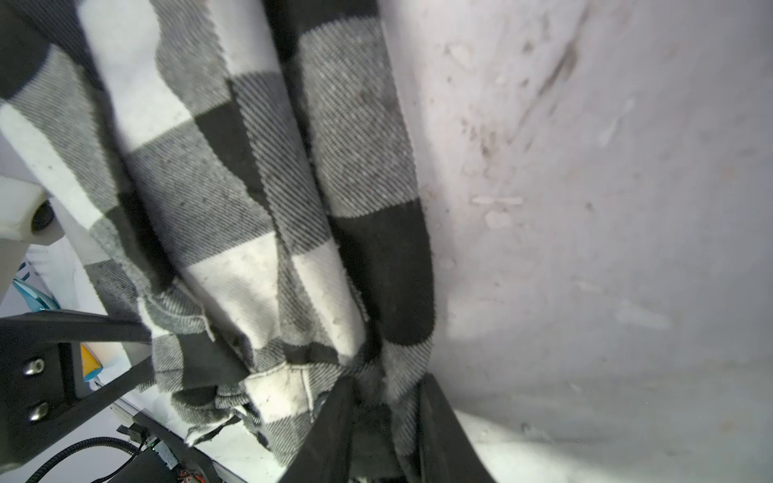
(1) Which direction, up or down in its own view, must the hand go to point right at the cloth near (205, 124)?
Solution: up
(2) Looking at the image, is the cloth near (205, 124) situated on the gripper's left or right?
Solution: left
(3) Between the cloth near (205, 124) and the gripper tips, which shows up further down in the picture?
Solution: the gripper tips
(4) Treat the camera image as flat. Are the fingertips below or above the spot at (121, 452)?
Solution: above
